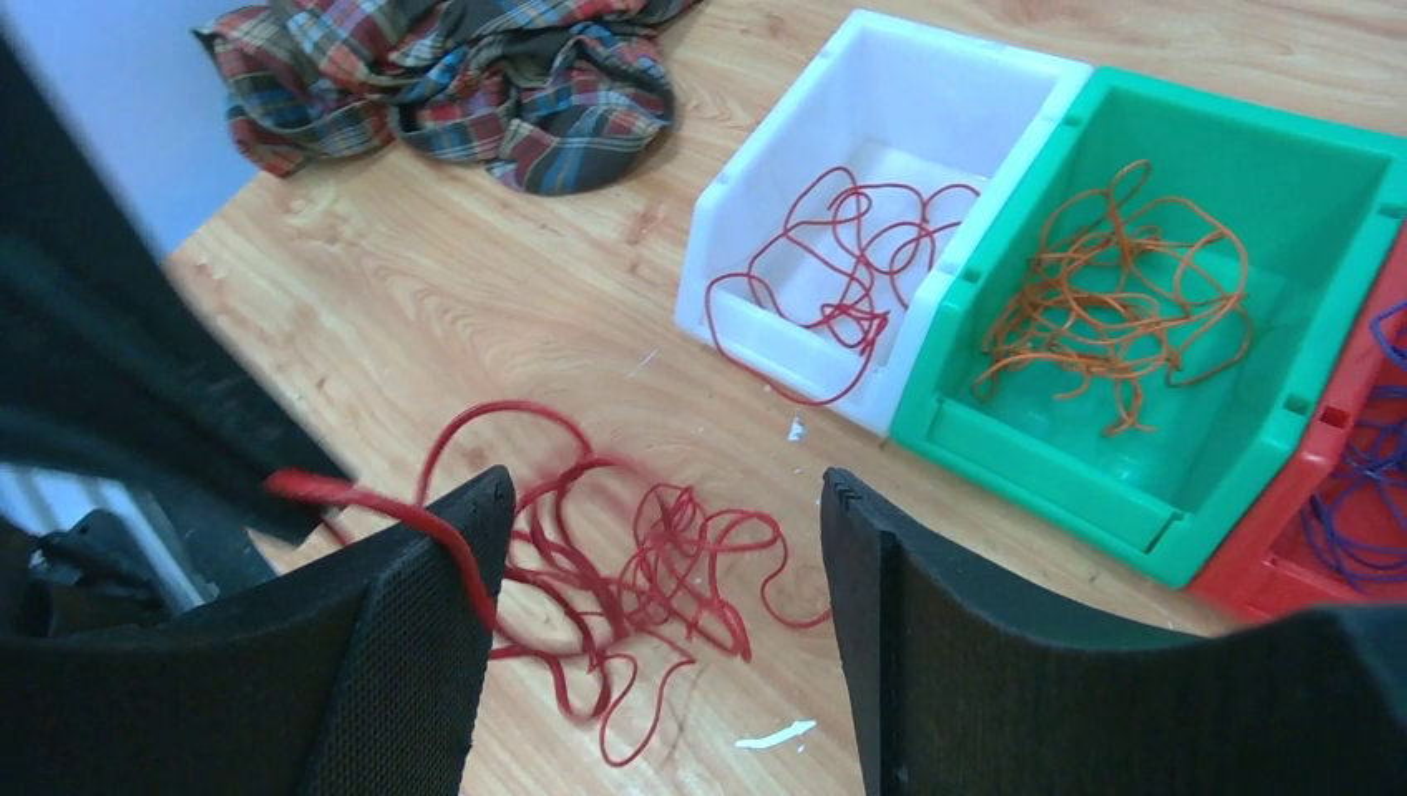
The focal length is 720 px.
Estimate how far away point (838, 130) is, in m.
0.386
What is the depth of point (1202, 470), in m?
0.275
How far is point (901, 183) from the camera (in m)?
0.400
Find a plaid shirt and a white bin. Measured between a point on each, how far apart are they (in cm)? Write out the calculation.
Plaid shirt: at (515, 83), depth ~ 46.8 cm
White bin: at (925, 106), depth ~ 37.3 cm
Difference across the image ~ 24.6 cm
Depth difference = 46.8 - 37.3 = 9.5 cm
Straight-line distance = sqrt(difference across the image**2 + depth difference**2) = sqrt(24.6**2 + 9.5**2) = 26.4 cm
